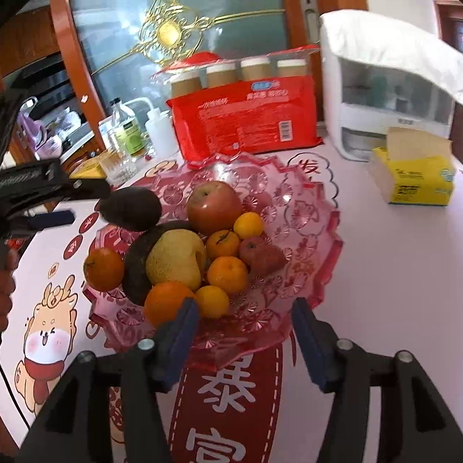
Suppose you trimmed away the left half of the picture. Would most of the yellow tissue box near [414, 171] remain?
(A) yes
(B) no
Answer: A
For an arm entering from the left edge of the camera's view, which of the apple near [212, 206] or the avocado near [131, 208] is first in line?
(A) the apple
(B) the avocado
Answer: B
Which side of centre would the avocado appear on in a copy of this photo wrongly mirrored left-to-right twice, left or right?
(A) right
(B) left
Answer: B
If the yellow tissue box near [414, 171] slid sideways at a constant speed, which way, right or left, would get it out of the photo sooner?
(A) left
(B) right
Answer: B
